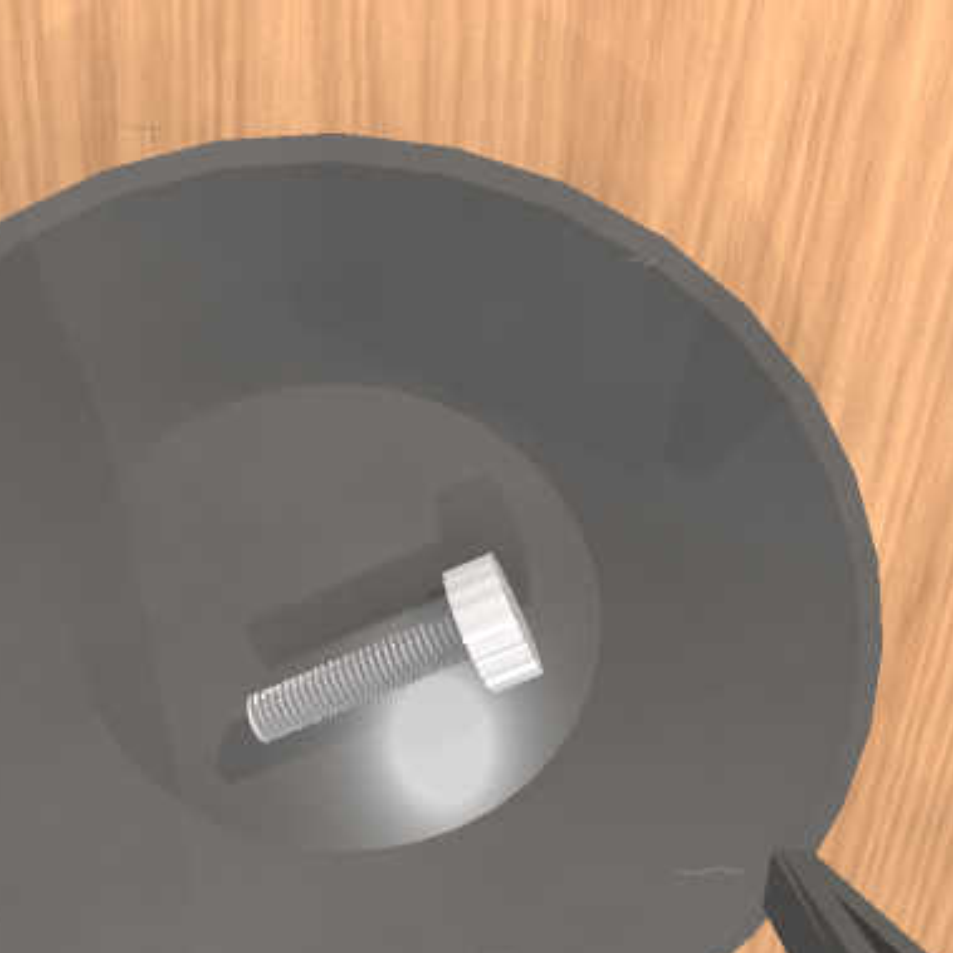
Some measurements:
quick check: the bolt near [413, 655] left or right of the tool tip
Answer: Right.
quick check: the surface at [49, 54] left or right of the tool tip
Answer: Left.
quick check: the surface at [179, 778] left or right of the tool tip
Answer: Left.
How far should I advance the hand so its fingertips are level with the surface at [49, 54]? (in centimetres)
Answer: I'd say 5.3 centimetres.
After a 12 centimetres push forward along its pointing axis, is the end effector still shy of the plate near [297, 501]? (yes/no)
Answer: No
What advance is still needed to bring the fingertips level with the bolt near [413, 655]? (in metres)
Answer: About 0.040 metres along the axis.
